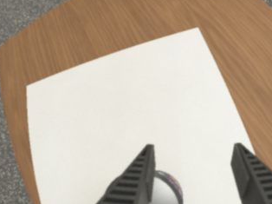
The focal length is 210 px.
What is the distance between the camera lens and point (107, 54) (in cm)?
35.9

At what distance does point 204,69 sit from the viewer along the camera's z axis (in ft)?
1.030

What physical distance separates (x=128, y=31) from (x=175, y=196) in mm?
291

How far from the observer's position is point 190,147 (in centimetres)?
28.2

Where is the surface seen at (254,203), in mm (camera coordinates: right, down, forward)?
(51, 48, 78)

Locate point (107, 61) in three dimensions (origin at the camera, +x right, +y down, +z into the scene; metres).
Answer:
(-0.049, -0.068, 0.353)

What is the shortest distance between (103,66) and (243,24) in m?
0.260

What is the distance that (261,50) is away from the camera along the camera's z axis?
30.4cm

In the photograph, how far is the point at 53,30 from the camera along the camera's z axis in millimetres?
408

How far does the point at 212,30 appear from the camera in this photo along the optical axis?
33.4 cm

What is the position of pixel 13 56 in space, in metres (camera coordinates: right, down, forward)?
(-0.276, -0.092, 0.412)

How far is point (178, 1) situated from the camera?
0.369m

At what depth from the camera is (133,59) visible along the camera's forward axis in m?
0.344

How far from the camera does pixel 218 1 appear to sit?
0.353 m

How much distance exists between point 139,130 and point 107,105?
66 mm
